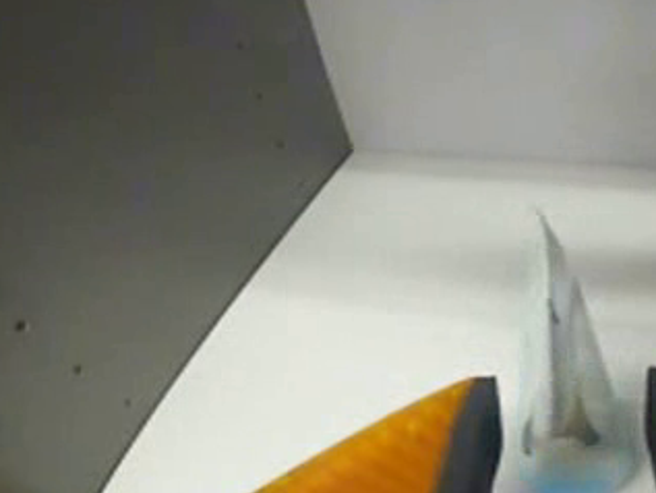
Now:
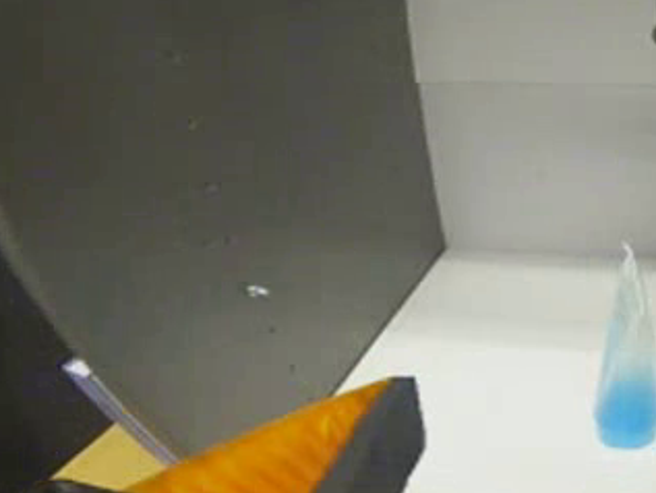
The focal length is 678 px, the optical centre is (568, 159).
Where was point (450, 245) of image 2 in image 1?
[355, 148]
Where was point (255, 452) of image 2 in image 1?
on the gripper
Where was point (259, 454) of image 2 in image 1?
on the gripper
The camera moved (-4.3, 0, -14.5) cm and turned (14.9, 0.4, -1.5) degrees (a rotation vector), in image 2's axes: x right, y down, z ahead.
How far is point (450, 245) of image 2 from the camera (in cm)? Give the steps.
Match in image 1: (355, 148)
Lens distortion: too large to triangulate
Estimated depth ≈ 52.3 cm
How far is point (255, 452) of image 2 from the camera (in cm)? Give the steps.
Match in image 1: it moves with the camera, so can't triangulate
Estimated depth ≈ 10.5 cm
